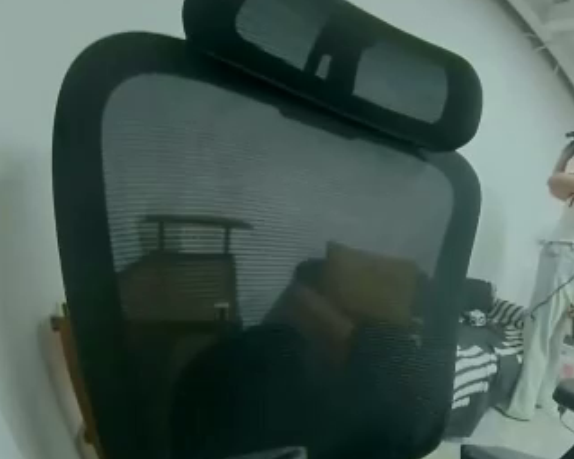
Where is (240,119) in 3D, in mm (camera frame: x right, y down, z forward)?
(-49, -110, 294)

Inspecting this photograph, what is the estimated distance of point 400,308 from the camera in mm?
318

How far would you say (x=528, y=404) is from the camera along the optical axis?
86.7 cm

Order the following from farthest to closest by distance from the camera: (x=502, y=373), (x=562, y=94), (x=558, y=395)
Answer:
(x=562, y=94)
(x=502, y=373)
(x=558, y=395)

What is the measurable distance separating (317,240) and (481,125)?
1.975 metres

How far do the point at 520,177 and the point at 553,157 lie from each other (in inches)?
25.80

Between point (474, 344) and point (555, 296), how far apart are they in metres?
0.530

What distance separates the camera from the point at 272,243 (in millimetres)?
286

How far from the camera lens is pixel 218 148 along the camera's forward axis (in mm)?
283

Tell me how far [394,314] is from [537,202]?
2663 mm

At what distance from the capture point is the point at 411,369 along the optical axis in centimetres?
30.7

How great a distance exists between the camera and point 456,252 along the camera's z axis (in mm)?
365

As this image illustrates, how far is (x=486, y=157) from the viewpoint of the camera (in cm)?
166.1

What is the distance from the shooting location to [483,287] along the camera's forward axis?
5.542 feet

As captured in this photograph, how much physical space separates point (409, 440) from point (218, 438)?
0.901ft

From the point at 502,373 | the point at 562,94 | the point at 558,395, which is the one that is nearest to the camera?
the point at 558,395

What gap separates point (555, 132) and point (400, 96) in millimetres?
2869

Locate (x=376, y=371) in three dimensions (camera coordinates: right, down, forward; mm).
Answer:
(105, 174, 293)

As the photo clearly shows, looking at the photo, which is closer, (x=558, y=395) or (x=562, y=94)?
(x=558, y=395)

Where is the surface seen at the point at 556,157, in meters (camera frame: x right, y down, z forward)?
(2.484, -0.949, 1.915)

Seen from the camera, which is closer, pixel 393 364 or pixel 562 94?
pixel 393 364

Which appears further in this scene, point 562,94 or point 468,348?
point 562,94

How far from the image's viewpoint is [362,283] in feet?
1.012
